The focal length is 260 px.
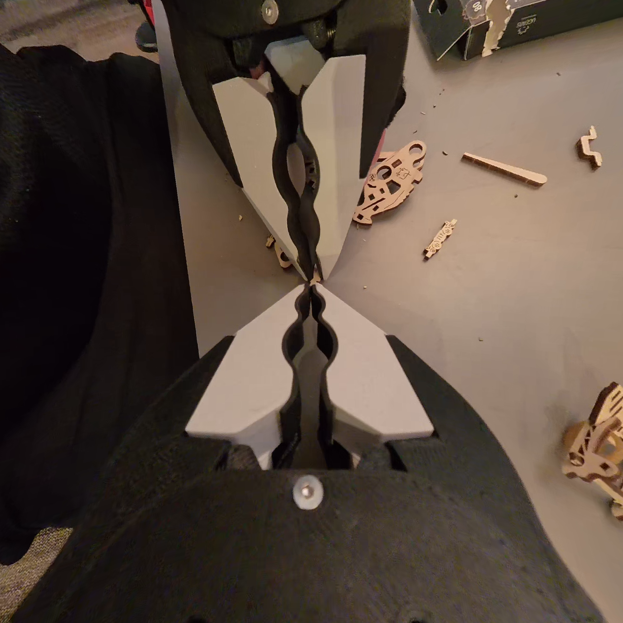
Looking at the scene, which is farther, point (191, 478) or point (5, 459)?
point (5, 459)

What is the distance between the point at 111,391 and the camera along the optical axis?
17.1cm

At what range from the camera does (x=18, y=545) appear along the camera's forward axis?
0.192 meters

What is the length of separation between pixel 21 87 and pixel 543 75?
1.118 feet

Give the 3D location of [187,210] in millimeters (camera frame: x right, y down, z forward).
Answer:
(-93, -77, 197)

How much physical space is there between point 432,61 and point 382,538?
308 mm

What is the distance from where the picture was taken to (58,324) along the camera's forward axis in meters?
0.165

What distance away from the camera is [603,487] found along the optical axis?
4.48 inches

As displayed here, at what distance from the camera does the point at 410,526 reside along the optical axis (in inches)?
1.78

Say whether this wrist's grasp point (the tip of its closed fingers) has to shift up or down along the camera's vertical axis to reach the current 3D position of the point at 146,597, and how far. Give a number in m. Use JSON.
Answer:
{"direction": "down", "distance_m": 0.056}

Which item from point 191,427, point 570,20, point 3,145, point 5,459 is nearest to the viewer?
point 191,427

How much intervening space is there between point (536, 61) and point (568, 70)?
0.023 m

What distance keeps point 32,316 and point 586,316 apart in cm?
31.4

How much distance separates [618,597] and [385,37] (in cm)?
24.2

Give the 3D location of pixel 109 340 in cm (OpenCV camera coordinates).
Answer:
(-13.9, 2.0, 17.9)

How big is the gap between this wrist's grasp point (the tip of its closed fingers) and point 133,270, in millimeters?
137

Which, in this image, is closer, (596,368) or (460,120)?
(596,368)

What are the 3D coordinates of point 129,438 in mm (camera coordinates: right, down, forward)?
(-43, 30, 62)

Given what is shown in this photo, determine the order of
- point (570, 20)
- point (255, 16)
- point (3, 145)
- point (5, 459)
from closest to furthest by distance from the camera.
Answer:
point (255, 16) → point (3, 145) → point (5, 459) → point (570, 20)

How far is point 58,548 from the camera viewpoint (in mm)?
768

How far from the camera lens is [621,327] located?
142 mm

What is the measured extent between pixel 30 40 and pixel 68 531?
2.520 m

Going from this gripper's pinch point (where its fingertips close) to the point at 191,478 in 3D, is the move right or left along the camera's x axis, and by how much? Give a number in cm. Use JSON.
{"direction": "left", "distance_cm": 2.5}

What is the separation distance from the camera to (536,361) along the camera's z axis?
142mm

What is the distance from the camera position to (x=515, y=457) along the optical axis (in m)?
0.131

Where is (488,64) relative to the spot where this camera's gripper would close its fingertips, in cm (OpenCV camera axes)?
(13.8, -17.9, 5.3)

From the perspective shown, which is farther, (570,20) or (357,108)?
(570,20)
